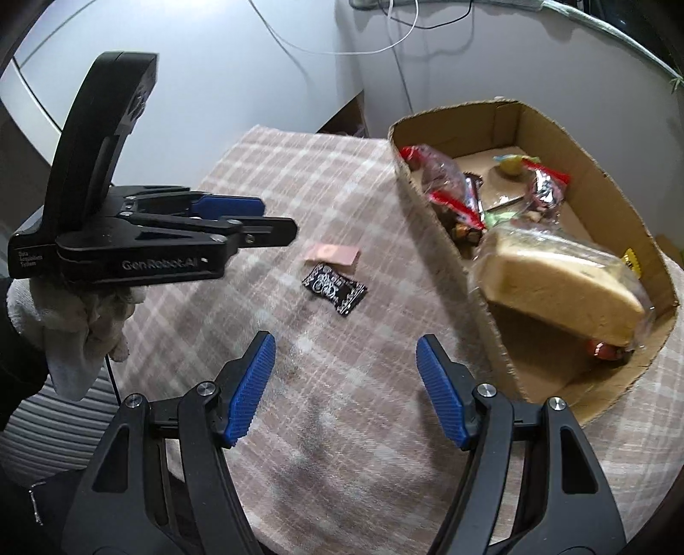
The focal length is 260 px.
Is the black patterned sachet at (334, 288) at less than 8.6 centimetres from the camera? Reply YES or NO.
NO
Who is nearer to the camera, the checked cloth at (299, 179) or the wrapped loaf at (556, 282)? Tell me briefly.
Going with the wrapped loaf.
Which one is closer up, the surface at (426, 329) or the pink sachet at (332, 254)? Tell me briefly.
Closer: the surface at (426, 329)
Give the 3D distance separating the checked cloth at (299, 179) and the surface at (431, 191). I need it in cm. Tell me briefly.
Just about 17.6 centimetres.
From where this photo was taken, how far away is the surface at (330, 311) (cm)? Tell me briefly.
Maybe 20.8 centimetres.
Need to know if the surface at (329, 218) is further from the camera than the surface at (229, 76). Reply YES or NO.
NO
